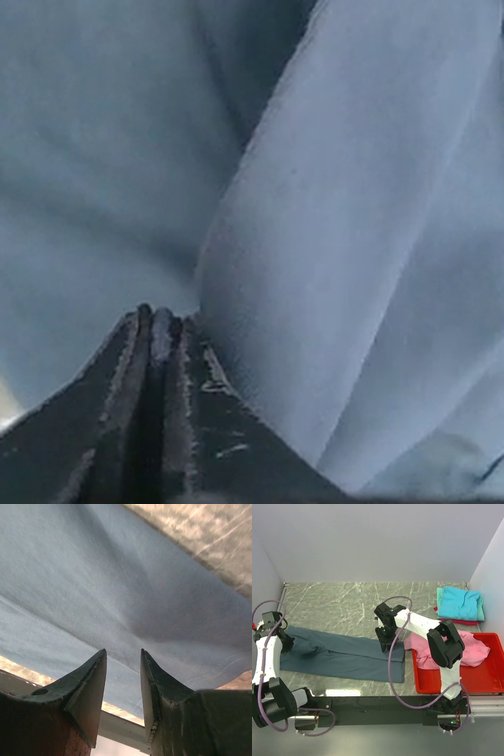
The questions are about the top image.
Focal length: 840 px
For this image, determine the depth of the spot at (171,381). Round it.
approx. 11 centimetres
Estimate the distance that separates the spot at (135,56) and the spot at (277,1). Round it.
approx. 4 centimetres
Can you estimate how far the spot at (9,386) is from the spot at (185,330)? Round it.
approx. 15 centimetres
